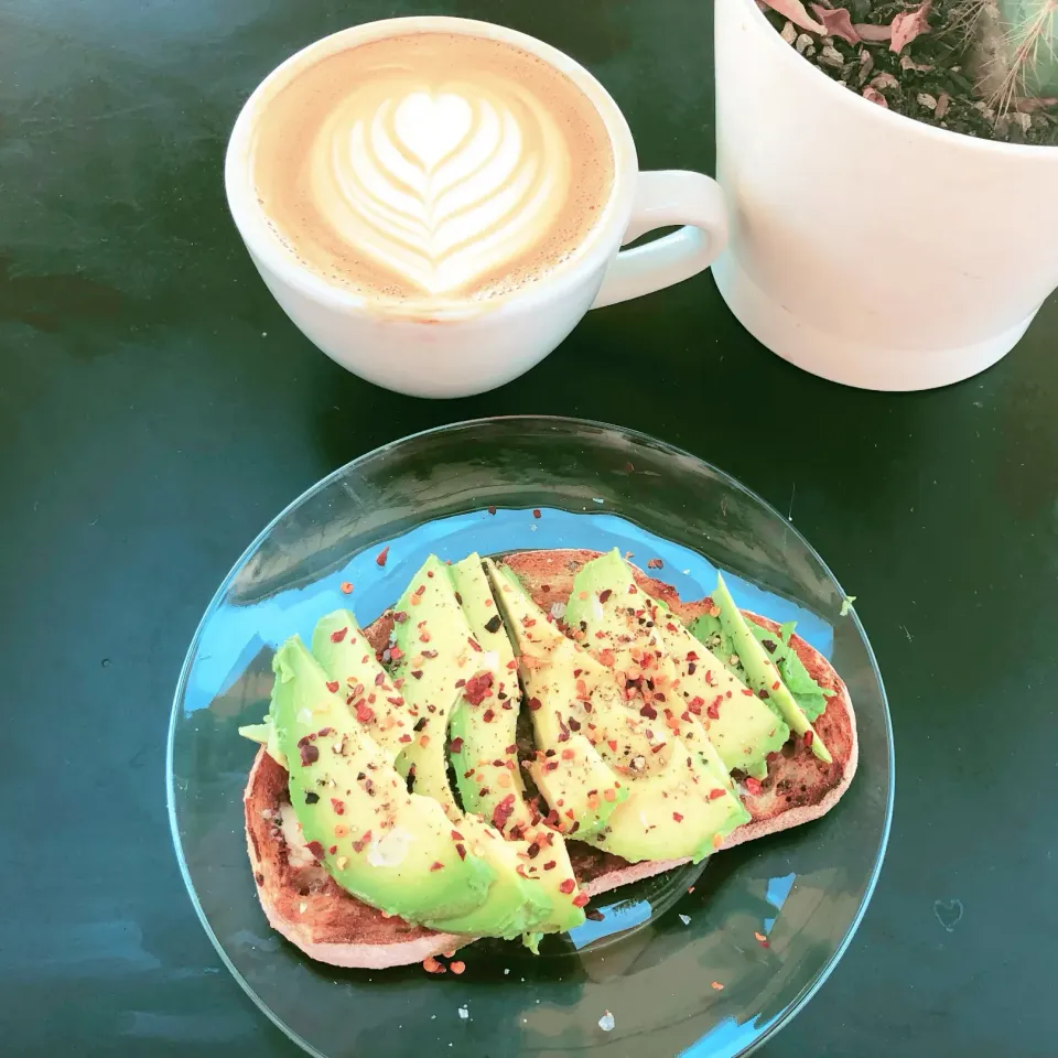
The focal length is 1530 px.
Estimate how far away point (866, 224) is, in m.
0.37
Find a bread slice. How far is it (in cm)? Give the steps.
Location: (592, 867)
Opposite edges: (261, 894), (848, 700)
Size in the image = sqrt((848 - 261)**2 + (894 - 700)**2) = 618 px
Actual size ~ 15.0 cm
Distance = focal length * actual size / size in the image = 1530 * 15.0 / 618 = 37.1 cm
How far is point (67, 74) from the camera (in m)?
0.48
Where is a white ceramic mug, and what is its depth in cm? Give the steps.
Location: (511, 317)
Opposite edges: (256, 260), (723, 238)
Size in the image = sqrt((723 - 256)**2 + (260 - 238)**2) = 468 px
Actual size ~ 11.7 cm
Distance = focal length * actual size / size in the image = 1530 * 11.7 / 468 = 38.2 cm
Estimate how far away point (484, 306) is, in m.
0.37
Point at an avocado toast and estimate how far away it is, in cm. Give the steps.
Location: (548, 789)
Opposite edges: (248, 824), (834, 675)
Size in the image = sqrt((834 - 248)**2 + (824 - 675)**2) = 605 px
Actual size ~ 14.8 cm
Distance = focal length * actual size / size in the image = 1530 * 14.8 / 605 = 37.4 cm
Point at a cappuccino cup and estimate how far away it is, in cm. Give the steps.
Location: (450, 202)
Opposite edges: (225, 166), (723, 241)
Size in the image = sqrt((723 - 225)**2 + (241 - 166)**2) = 504 px
Actual size ~ 12.7 cm
Distance = focal length * actual size / size in the image = 1530 * 12.7 / 504 = 38.6 cm
